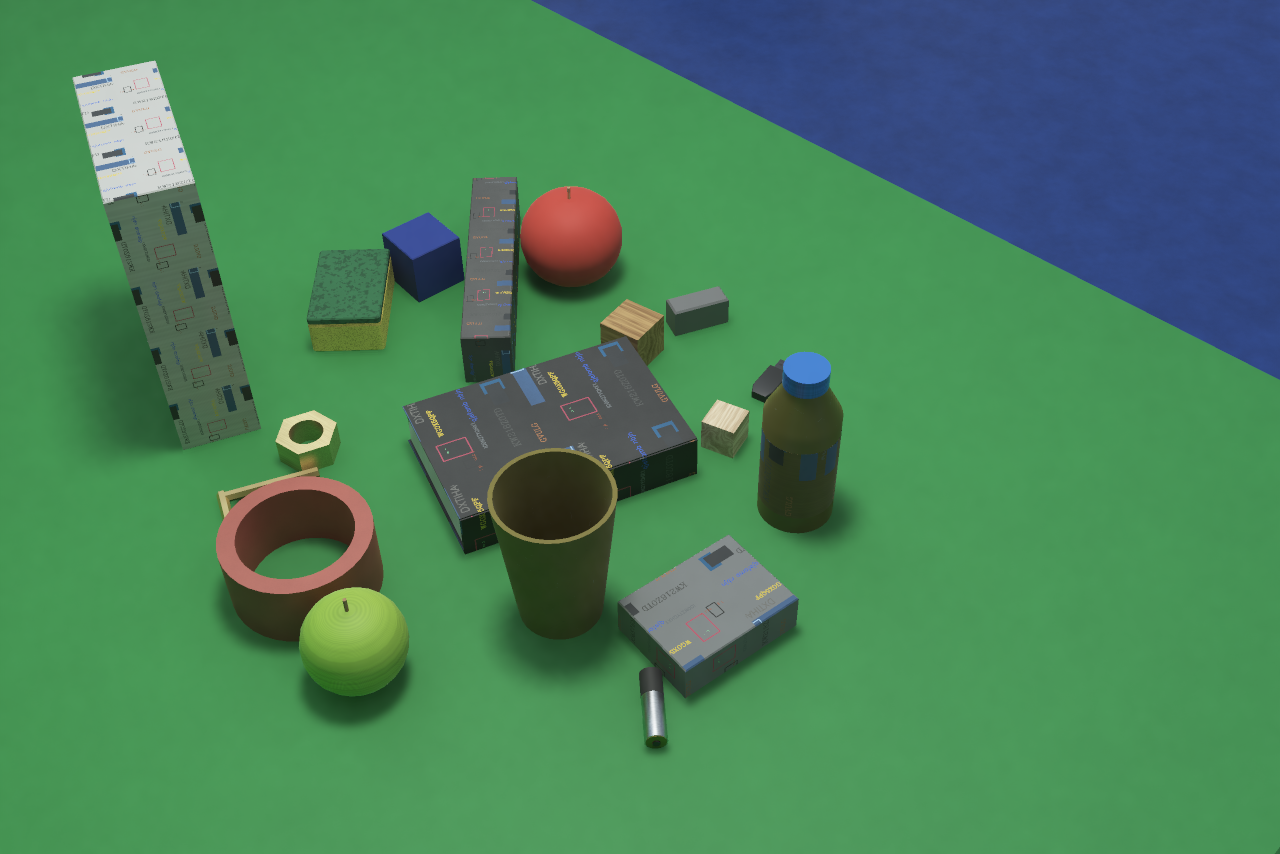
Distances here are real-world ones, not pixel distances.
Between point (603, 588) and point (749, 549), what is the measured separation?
0.12m

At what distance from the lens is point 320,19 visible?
1.50 metres

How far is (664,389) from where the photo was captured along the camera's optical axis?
3.632 feet

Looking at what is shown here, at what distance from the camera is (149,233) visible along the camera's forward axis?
3.086 ft

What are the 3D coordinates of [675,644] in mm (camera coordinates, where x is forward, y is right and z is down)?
(904, 22, 132)

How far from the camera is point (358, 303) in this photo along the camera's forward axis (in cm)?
113.0

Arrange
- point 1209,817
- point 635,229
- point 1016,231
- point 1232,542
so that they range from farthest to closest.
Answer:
1. point 1016,231
2. point 635,229
3. point 1232,542
4. point 1209,817

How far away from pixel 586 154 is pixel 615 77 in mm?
130

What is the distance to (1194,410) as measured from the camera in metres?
1.08

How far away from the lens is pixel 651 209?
126.7 cm

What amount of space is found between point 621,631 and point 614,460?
0.406 ft

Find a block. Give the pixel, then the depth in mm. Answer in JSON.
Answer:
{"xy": [697, 311], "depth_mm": 1139}

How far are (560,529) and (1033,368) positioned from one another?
40.0 cm

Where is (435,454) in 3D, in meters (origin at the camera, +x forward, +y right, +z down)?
(1.013, -0.139, 0.019)

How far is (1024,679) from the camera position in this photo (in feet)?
3.01

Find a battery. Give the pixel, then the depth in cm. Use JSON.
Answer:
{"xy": [653, 708], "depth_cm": 88.8}

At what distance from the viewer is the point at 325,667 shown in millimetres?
877

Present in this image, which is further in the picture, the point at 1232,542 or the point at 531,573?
the point at 1232,542

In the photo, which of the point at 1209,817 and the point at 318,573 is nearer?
the point at 1209,817
